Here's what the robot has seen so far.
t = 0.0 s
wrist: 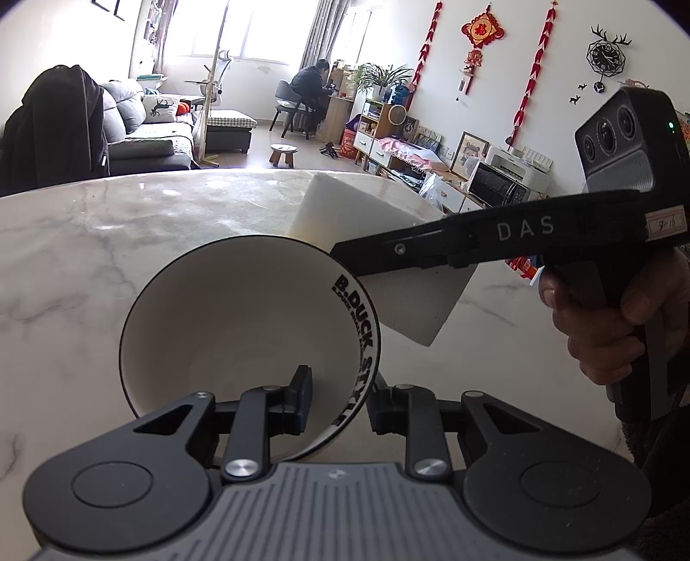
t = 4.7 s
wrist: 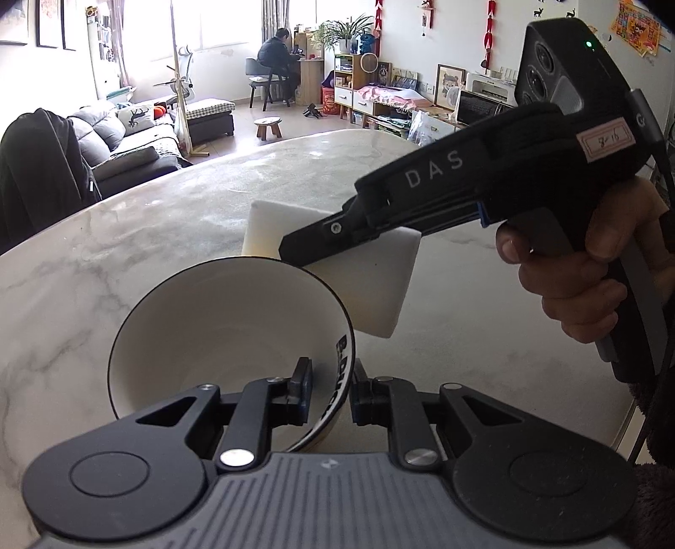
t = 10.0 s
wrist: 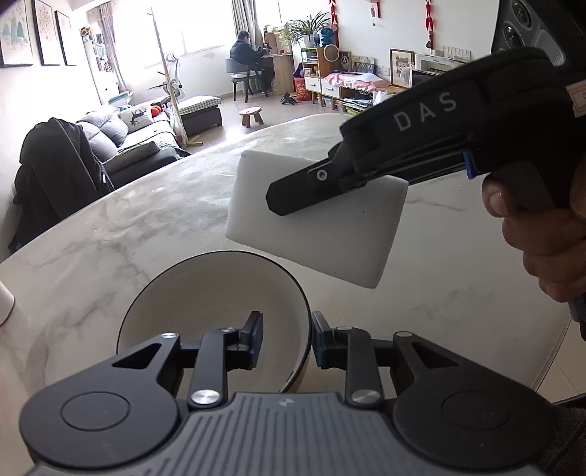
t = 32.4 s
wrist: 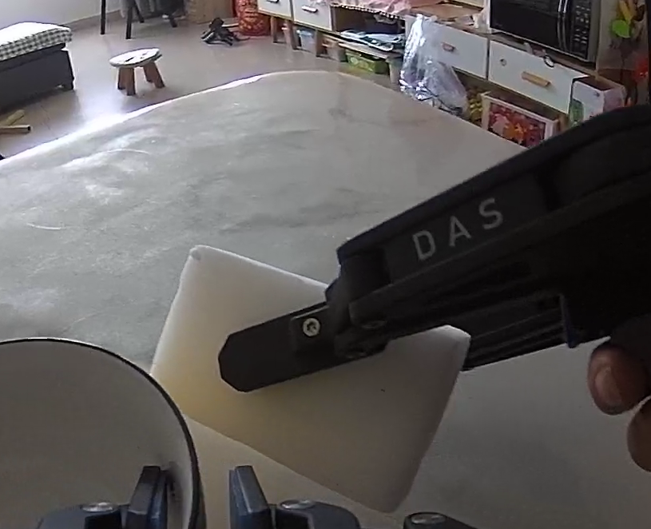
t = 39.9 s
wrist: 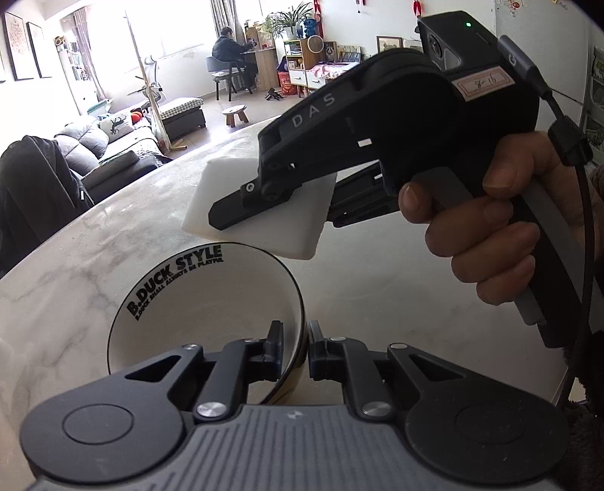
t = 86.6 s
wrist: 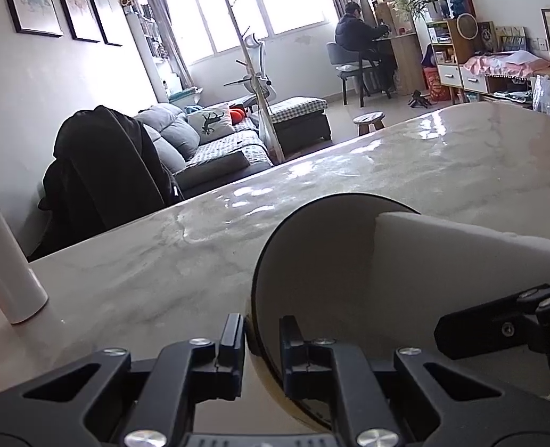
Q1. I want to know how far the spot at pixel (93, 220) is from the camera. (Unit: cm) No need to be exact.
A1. 106 centimeters or so.

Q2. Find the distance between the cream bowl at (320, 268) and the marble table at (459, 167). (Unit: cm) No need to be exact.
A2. About 33 centimeters apart.

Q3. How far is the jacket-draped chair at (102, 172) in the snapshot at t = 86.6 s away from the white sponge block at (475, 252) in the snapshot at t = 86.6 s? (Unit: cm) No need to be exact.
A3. About 108 centimeters.

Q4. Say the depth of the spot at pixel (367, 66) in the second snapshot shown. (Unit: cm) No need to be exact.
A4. About 262 centimeters from the camera.

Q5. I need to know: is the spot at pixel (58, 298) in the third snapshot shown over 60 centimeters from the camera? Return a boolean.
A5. False

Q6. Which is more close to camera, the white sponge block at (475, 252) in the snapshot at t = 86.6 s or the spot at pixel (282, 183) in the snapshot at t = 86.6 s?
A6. The white sponge block at (475, 252) in the snapshot at t = 86.6 s is closer.

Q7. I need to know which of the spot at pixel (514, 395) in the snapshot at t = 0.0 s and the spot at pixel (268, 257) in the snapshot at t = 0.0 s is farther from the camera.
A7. Looks like the spot at pixel (514, 395) in the snapshot at t = 0.0 s.

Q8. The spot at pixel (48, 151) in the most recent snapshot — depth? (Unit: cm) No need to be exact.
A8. About 143 centimeters from the camera.

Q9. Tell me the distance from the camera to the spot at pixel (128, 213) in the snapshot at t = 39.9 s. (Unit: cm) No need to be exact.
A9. Approximately 36 centimeters.

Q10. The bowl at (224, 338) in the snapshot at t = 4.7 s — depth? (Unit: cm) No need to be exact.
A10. 16 centimeters or so.

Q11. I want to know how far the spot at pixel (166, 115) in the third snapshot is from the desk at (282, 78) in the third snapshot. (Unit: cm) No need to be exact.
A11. It's about 189 centimeters.

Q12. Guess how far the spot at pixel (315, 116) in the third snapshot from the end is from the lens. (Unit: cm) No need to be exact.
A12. 48 centimeters.

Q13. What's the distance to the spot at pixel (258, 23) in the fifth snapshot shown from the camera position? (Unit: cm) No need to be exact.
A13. Its depth is about 315 centimeters.

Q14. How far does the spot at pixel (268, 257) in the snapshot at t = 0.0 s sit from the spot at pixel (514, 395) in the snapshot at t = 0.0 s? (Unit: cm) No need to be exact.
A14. Around 22 centimeters.

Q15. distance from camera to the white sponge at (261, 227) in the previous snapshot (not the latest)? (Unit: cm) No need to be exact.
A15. It's about 16 centimeters away.

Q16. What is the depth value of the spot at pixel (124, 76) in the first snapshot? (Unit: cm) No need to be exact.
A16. Close to 221 centimeters.

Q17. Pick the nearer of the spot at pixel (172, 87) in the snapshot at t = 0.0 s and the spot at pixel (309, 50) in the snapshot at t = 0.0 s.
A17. The spot at pixel (172, 87) in the snapshot at t = 0.0 s is closest.

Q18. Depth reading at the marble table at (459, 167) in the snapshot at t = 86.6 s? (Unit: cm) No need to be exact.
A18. 42 centimeters, roughly.

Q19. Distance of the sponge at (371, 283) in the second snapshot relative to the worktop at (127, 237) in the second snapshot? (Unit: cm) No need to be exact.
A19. Around 30 centimeters.

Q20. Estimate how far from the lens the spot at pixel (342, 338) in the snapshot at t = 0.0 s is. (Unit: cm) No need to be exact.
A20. The depth is 14 centimeters.

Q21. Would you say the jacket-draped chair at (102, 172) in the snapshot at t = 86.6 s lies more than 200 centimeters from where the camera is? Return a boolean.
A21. False

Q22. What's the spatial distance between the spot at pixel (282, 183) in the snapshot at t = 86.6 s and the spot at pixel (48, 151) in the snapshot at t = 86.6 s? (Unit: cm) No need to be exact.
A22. ~132 centimeters

